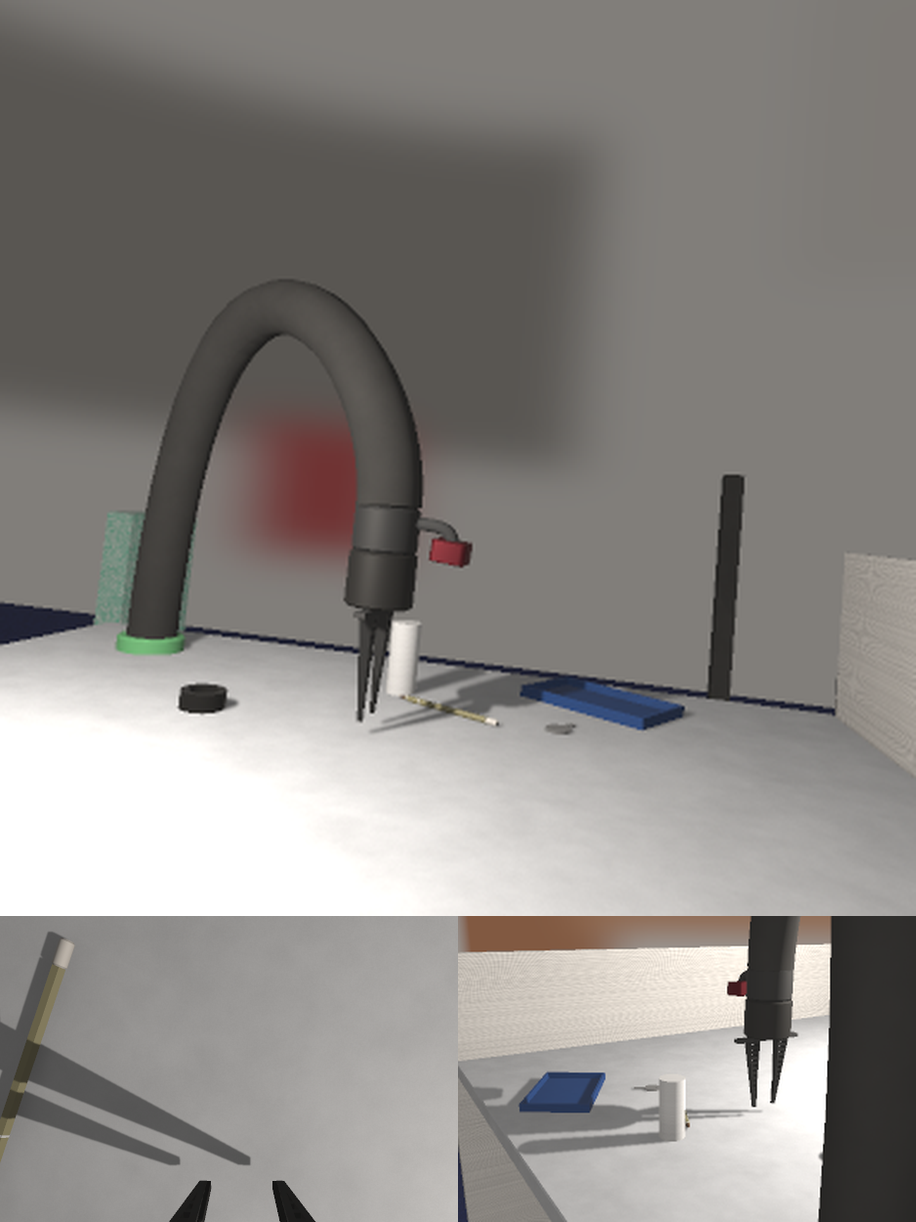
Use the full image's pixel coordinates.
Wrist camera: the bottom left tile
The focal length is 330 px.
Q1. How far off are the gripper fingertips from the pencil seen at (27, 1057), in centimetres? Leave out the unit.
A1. 12.8

